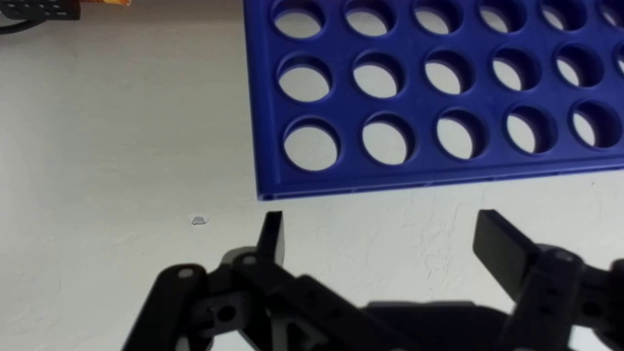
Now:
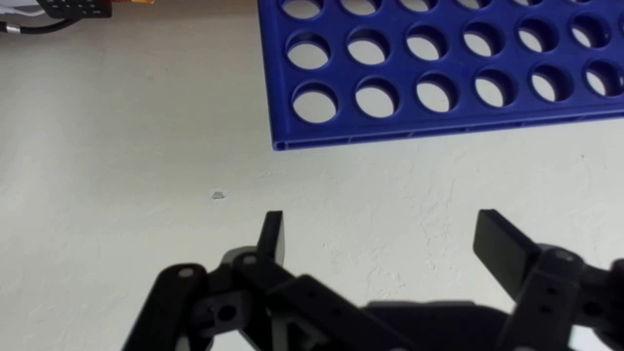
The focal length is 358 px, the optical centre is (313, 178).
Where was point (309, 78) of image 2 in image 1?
[305, 113]
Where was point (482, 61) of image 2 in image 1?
[515, 96]
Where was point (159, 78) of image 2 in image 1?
[136, 87]
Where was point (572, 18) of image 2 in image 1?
[618, 47]
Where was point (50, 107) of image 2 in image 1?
[9, 118]
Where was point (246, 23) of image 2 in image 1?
[236, 29]
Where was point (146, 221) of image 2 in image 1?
[115, 249]
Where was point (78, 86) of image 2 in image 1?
[43, 94]
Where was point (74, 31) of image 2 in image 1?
[41, 32]
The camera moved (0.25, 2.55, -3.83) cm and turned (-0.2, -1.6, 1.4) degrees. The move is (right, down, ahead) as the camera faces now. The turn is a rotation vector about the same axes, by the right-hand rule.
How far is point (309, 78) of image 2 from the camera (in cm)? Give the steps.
In image 1: (305, 113)
Lens distortion: small
Without the rotation = (305, 113) rotated by (0.2, 1.6, -1.4) degrees = (313, 112)
Disparity in y = 112 − 78 = 34 px
Pixels from centre = 112 − 178 = -66 px
Depth = (focal length × move down − pixels from centre × move ahead) / disparity = (358 × 2.55 − (-66) × (-3.83)) / 34 = (912.9 − 252.78) / 34 = 660.12 / 34 = 19.4 cm
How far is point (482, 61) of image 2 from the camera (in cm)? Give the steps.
In image 1: (515, 96)
Lens distortion: small
Without the rotation = (515, 96) rotated by (0.2, 1.6, -1.4) degrees = (526, 88)
Disparity in x = 526 − 482 = 44 px
Pixels from centre = 526 − 313 = 213 px
Depth = (focal length × move right − pixels from centre × move ahead) / disparity = (358 × 0.25 − 213 × (-3.83)) / 44 = (89.5 − (-815.79)) / 44 = 905.29 / 44 = 20.6 cm
